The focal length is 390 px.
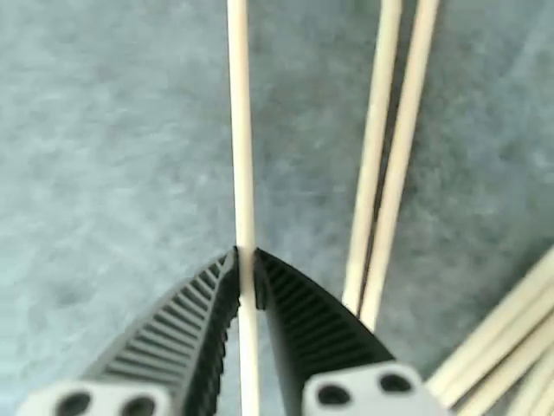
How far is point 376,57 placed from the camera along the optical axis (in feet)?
0.427

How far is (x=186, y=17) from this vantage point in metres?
0.138

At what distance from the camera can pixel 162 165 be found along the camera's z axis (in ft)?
0.491

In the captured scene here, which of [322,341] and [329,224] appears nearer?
[322,341]

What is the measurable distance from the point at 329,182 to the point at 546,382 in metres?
0.100

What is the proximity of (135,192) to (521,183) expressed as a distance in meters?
0.137

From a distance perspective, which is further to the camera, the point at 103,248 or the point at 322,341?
the point at 103,248

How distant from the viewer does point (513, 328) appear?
5.18 inches

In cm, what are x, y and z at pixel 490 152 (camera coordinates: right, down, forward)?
(6.9, -1.9, 12.7)

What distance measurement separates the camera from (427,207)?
13.4 centimetres

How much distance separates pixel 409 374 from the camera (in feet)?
0.252

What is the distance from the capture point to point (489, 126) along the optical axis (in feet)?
0.411

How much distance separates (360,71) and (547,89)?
0.057m

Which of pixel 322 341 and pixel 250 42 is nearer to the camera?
pixel 322 341

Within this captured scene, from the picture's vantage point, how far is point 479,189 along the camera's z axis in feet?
0.424

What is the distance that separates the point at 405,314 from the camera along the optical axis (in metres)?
0.140

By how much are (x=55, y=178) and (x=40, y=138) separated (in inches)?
0.66

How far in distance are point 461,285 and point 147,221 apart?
0.389 ft

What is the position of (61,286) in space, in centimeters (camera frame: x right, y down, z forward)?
(-9.3, 3.2, 16.9)

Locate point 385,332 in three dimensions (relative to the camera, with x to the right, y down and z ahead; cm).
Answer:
(4.0, 4.4, 14.4)

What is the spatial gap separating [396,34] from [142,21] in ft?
0.291
